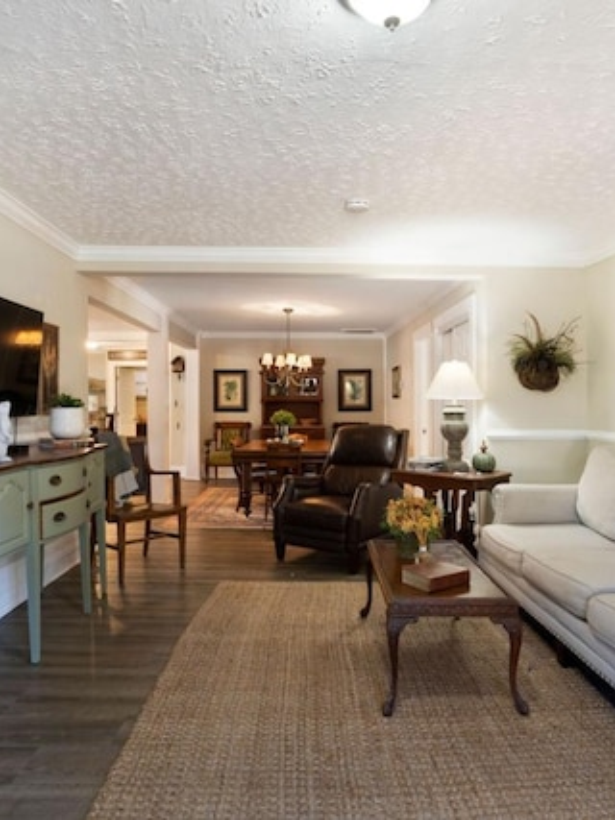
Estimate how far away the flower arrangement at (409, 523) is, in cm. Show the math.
Edges: (384, 520), (442, 520)
Physical size ~ 26.0 cm
Size in the image = 442 - 384 = 58 px
Focal length ~ 520 px
Depth = focal length * physical size / size in the image = 520 * 26.0 / 58 = 233.1 cm
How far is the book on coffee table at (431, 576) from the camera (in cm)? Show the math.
Edges: (400, 576), (469, 576)
Physical size ~ 28.4 cm
Size in the image = 469 - 400 = 69 px
Depth = focal length * physical size / size in the image = 520 * 28.4 / 69 = 214.0 cm
